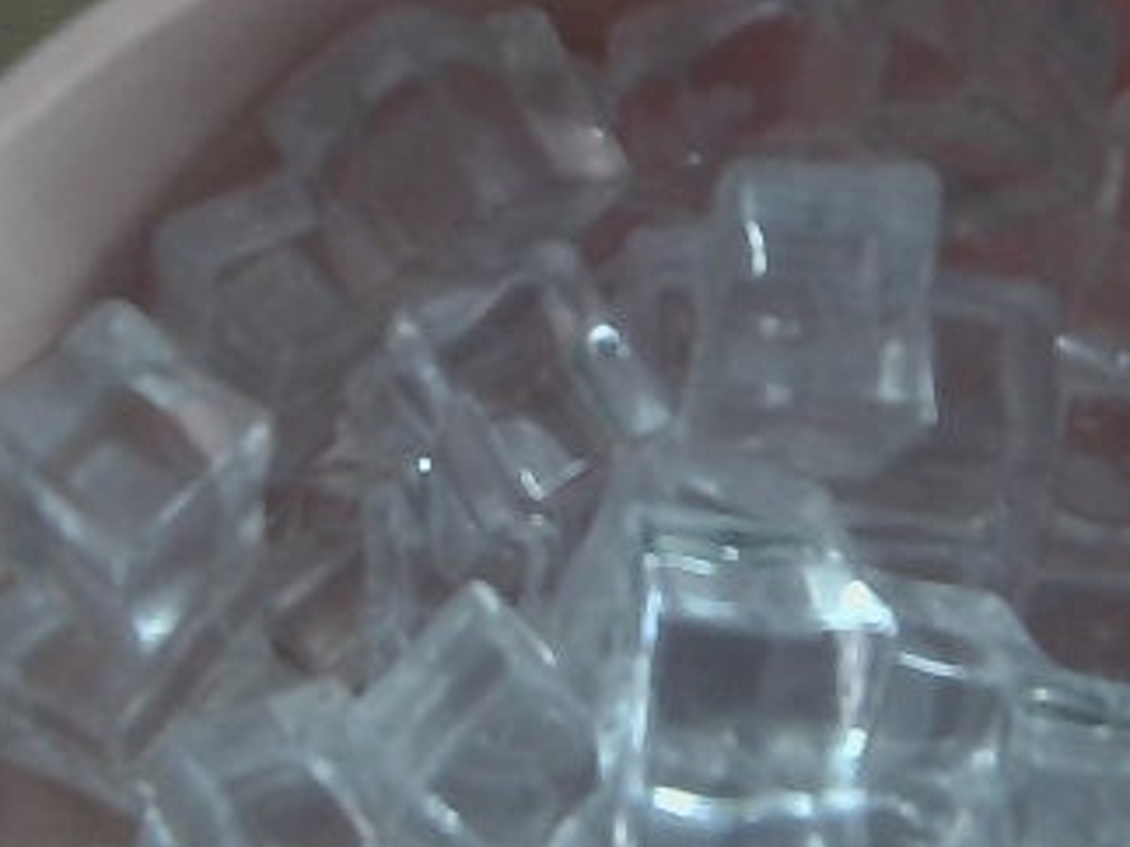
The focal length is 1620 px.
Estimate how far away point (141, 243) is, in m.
0.15
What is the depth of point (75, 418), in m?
0.15
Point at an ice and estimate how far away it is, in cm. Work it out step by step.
Position in the image: (813, 351)
Edge pixels: (809, 162), (809, 474)
Span in the image = 474 - 162 = 312 px
Real span ≈ 2.9 cm
Distance = focal length · real span / span in the image = 1620 · 2.9 / 312 = 15.1 cm
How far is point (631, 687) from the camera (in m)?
0.13
